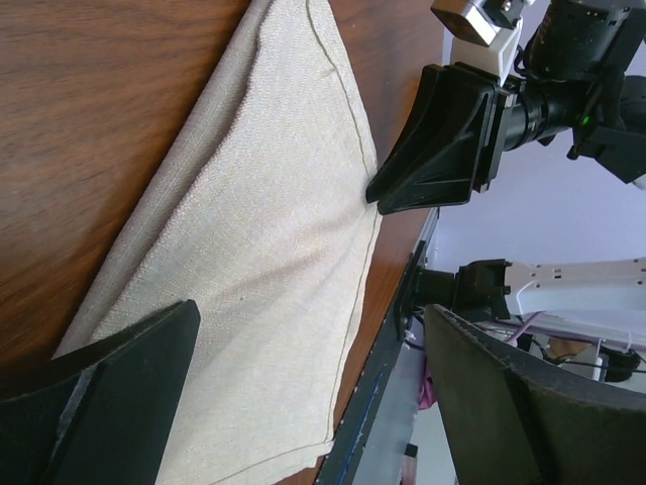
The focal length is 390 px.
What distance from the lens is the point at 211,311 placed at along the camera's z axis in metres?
0.165

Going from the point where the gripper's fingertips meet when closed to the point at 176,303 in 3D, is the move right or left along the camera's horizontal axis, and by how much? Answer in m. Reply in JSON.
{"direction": "left", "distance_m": 0.047}

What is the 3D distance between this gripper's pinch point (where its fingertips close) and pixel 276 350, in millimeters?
90

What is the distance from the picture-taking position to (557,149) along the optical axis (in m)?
0.721

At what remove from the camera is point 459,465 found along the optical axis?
4.19 inches

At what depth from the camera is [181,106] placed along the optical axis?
13.9 centimetres

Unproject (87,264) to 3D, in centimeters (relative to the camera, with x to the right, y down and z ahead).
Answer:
(-7.1, 0.5, 11.4)

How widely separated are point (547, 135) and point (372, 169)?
0.163 meters

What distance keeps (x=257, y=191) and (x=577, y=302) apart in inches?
19.37

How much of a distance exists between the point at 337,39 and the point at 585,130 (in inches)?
9.58

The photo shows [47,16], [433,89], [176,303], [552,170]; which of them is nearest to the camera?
[47,16]

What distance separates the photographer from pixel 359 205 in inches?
12.84

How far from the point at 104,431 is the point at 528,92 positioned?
36.2cm

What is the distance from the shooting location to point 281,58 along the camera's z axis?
0.604ft

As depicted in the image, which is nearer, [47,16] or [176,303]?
[47,16]

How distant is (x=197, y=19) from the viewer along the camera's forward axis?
0.460ft

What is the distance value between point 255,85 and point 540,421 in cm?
15.7

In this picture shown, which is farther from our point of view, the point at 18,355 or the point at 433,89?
the point at 433,89

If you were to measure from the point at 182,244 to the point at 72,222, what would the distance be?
3.9cm

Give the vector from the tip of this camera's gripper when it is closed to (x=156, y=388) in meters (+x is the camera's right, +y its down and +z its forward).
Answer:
(-0.042, 0.017, -0.035)

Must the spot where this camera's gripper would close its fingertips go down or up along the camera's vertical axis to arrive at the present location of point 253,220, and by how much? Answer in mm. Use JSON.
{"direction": "up", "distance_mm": 36}

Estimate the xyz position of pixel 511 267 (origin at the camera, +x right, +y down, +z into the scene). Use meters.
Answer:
(0.260, 0.031, 0.561)

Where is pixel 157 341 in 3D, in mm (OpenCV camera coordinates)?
(-50, 28, 114)

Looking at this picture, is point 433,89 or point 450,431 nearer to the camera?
point 450,431

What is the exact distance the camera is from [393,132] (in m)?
0.422

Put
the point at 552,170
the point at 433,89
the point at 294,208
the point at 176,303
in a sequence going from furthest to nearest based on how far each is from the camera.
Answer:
the point at 552,170 → the point at 433,89 → the point at 294,208 → the point at 176,303

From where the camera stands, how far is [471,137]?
303mm
